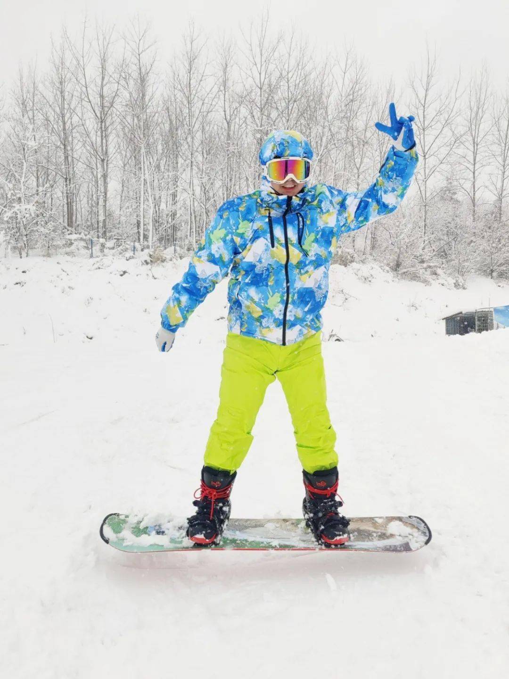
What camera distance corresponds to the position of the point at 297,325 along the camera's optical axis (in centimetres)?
198

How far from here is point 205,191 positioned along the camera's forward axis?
21.9 metres

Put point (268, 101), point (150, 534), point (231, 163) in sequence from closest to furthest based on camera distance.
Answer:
point (150, 534) → point (268, 101) → point (231, 163)

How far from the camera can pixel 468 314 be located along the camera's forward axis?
31.2 feet

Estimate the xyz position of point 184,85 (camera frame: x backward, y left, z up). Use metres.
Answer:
(-20.31, 3.52, 12.86)

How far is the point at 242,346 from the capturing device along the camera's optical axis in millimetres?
1995

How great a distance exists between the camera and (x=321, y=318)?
6.88 feet

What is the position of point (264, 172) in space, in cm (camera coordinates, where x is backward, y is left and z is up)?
(-201, -5, 83)

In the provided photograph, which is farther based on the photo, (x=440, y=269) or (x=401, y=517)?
(x=440, y=269)

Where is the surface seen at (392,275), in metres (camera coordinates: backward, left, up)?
(-19.62, -6.73, 3.12)

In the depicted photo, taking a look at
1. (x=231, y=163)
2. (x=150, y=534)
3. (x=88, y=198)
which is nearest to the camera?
(x=150, y=534)

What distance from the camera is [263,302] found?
196 centimetres

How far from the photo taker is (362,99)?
21875mm

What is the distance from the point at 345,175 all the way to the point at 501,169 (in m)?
11.0

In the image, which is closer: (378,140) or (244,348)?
(244,348)

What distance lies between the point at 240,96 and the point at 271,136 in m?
19.8

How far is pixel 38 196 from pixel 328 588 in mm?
21502

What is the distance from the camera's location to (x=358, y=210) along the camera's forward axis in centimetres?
208

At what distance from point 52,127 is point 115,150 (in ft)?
13.0

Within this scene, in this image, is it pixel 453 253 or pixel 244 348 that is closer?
pixel 244 348

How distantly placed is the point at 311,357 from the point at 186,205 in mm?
26926

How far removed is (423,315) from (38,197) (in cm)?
1768

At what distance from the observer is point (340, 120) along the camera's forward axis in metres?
21.1
